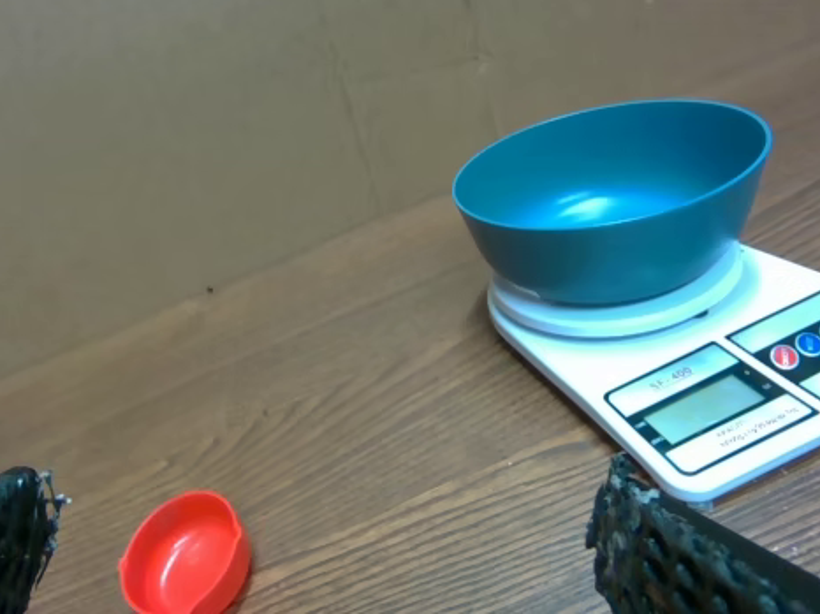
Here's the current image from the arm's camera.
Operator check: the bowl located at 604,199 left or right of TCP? I'd say right.
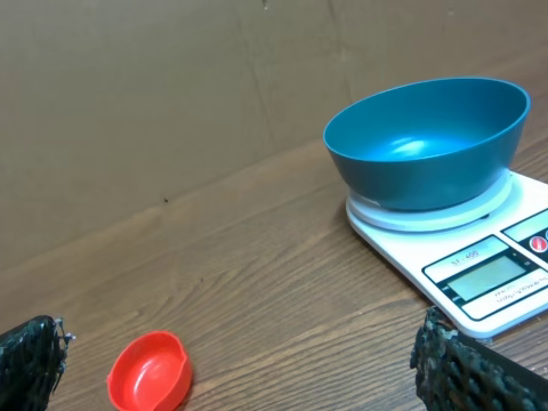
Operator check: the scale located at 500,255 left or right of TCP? I'd say right.
